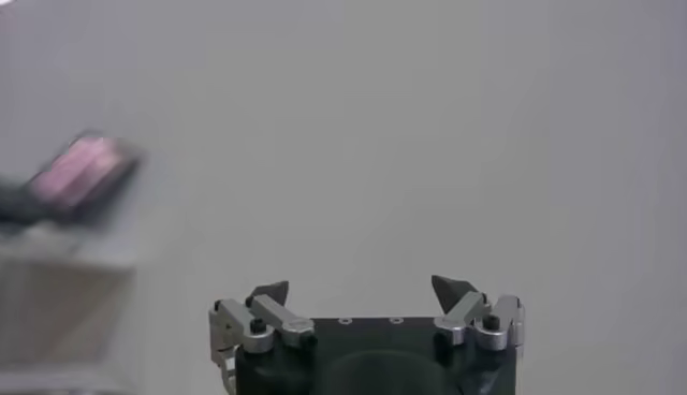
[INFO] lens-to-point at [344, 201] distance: 27.2 inches
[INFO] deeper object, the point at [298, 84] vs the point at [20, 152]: the point at [20, 152]
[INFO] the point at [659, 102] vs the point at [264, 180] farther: the point at [264, 180]
